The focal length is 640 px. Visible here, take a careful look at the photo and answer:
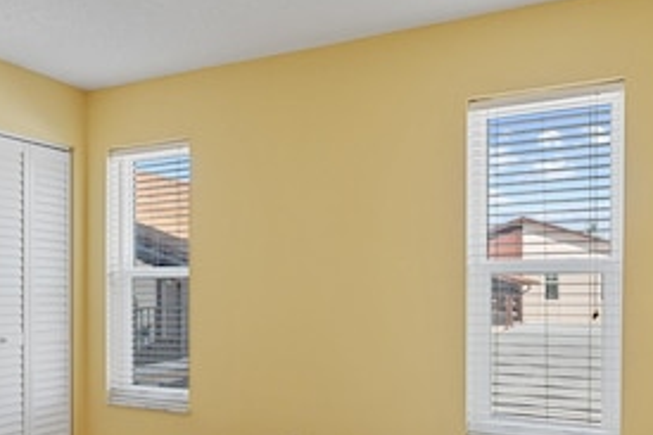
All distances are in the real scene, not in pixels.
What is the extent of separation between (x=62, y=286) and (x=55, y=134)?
0.97 m

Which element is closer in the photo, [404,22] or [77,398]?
[404,22]

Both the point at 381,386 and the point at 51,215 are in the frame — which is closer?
the point at 381,386

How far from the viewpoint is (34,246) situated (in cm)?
391

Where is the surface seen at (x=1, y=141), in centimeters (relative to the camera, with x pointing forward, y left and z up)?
(373, 189, 42)

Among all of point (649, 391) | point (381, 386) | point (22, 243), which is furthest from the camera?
point (22, 243)

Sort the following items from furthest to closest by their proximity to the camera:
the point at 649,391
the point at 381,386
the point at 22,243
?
the point at 22,243 > the point at 381,386 > the point at 649,391

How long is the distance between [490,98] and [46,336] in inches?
117

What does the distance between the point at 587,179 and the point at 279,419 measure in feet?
6.61

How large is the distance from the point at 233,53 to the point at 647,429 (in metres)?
2.80

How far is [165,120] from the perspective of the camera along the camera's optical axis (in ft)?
13.2

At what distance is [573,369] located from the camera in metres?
2.93

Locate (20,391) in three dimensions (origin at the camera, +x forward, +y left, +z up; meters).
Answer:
(3.73, 1.84, -1.05)

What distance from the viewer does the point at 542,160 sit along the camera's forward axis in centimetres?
307

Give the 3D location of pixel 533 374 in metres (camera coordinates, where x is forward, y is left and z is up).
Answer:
(3.01, -0.98, -0.75)

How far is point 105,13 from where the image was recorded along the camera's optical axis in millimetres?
3119

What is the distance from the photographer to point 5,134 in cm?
376

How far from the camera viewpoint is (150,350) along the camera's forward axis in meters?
4.12

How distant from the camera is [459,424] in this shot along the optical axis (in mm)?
3054

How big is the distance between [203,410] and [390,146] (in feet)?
6.20

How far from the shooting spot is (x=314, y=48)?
359cm

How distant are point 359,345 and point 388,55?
1.51m
